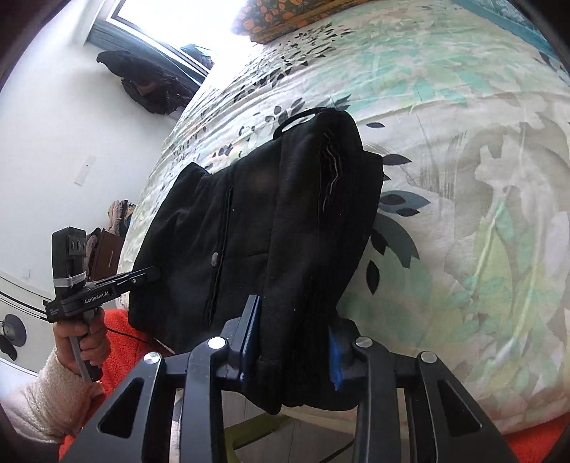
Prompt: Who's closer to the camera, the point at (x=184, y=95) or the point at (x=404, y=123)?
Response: point at (x=404, y=123)

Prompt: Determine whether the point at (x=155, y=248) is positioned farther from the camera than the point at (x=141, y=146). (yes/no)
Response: no

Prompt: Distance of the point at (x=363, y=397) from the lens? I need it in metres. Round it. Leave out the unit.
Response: 0.05

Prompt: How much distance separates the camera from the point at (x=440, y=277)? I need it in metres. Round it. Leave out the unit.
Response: 0.12

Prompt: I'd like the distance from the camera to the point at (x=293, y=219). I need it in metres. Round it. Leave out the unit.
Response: 0.11

